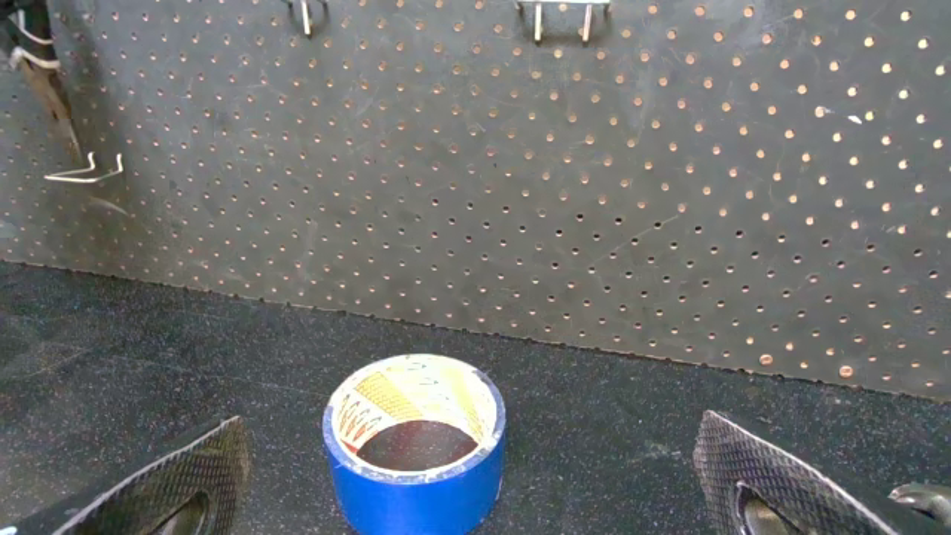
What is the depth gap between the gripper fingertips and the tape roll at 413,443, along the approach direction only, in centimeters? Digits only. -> 13.4
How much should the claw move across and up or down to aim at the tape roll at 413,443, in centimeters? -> 3.8 to the left, 15.5 down
